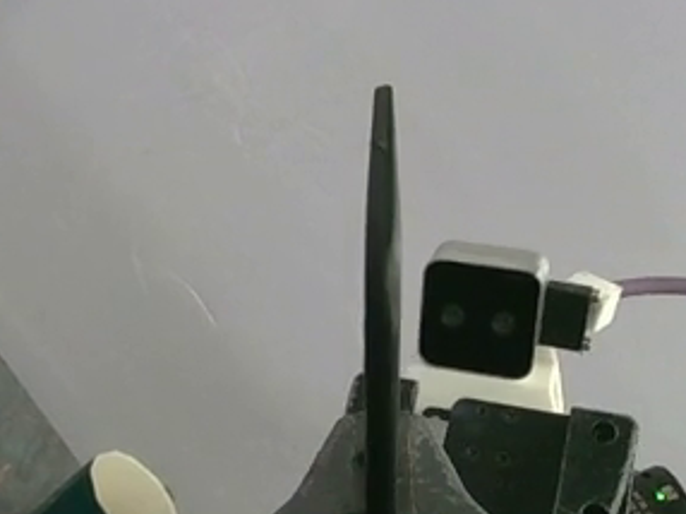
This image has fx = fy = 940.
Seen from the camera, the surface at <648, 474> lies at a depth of 369 millimeters.
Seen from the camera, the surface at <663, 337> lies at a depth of 771 millimeters.
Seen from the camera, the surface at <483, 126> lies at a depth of 802 millimeters.
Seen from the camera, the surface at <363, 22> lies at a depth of 825 millimeters.
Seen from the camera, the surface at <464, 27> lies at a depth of 805 millimeters.
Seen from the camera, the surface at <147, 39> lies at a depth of 873 millimeters.
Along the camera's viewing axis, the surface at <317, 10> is 835 millimeters out.
